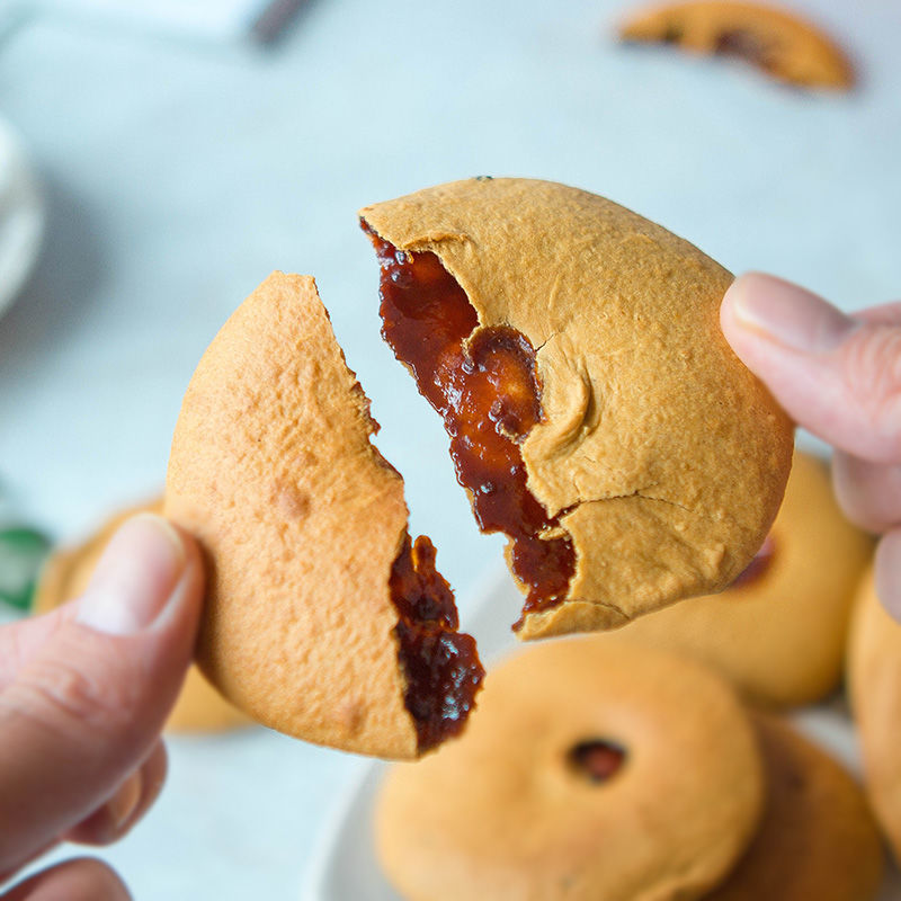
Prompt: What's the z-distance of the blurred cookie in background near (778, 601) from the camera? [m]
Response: The depth of the blurred cookie in background near (778, 601) is 0.357 metres.

